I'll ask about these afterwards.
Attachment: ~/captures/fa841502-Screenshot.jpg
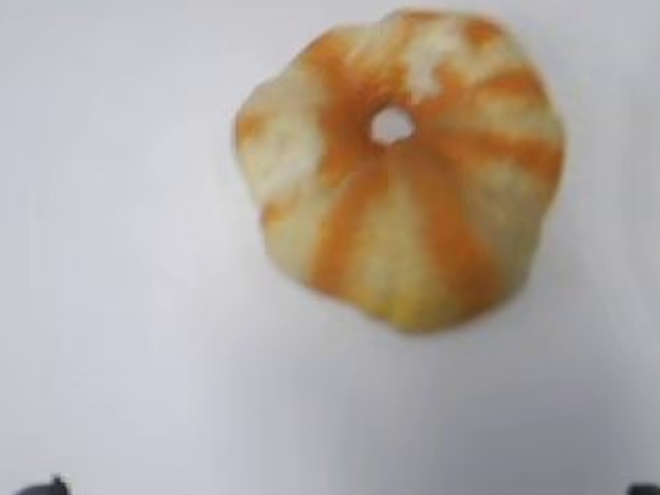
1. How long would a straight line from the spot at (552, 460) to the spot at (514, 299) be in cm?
around 5.4 cm
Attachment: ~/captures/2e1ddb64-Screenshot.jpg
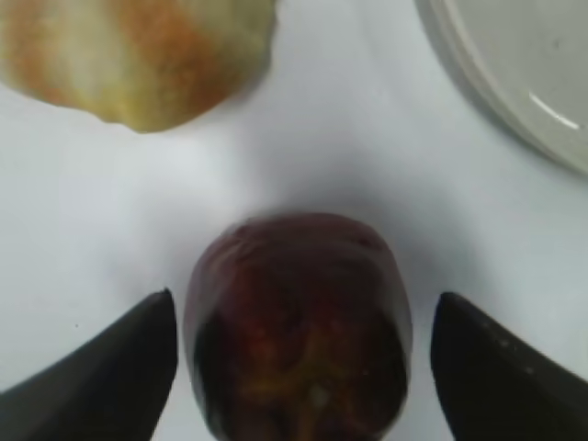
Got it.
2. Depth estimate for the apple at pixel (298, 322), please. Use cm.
around 9.2 cm
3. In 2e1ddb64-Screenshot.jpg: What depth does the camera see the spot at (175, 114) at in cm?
around 12.5 cm
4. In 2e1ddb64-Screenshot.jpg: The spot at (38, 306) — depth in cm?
around 15.8 cm
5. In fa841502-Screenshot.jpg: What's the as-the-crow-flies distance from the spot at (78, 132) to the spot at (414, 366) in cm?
around 13.7 cm
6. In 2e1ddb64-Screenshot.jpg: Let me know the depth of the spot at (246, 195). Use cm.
around 15.9 cm
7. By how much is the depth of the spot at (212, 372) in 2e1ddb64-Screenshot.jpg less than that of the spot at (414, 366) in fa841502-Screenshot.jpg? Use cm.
24.2 cm
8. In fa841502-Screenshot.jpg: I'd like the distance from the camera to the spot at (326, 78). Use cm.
around 32.3 cm
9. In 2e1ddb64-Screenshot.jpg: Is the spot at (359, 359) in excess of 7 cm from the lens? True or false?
true
